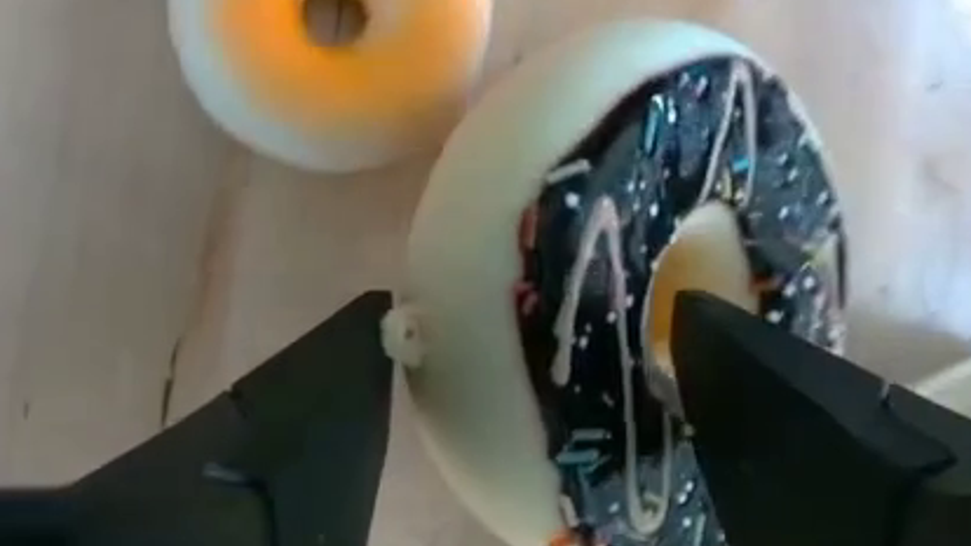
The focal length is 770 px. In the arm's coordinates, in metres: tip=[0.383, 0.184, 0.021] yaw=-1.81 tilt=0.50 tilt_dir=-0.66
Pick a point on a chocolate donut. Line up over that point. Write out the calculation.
Chocolate donut: at (603, 322)
Where the gripper would land: (548, 332)
Offset right in the picture ≈ 0.005 m
Offset up in the picture ≈ 0.001 m
Picture right, in the arm's axes = (cos(yaw), sin(yaw)) = (cos(-1.81), sin(-1.81)) = (-0.237, -0.972)
Picture up, in the arm's axes = (-sin(yaw), cos(yaw)) = (0.972, -0.237)
Move = offset right × picture right + offset up × picture up = 0.005 × (-0.237, -0.972) + 0.001 × (0.972, -0.237) = (0.000, -0.005) m
New position = tip + move = (0.383, 0.184) + (0.000, -0.005) = (0.383, 0.179) m
Length of the move = √(0.000² + (-0.005)²) = 0.005 m
Lined up to begin with (within 0.02 m)? 0.005 < 0.02, so yes
